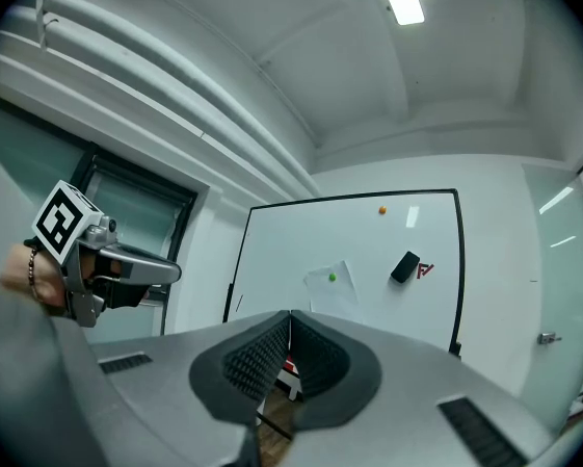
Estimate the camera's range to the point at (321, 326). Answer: Its depth is about 8 centimetres.
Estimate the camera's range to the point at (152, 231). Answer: Its depth is about 100 centimetres.
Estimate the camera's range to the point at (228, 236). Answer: Its depth is about 119 centimetres.
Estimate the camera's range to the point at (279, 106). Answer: Its depth is about 155 centimetres.
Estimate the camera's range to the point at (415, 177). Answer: Its depth is about 121 centimetres.
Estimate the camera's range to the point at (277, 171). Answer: Its depth is about 117 centimetres.
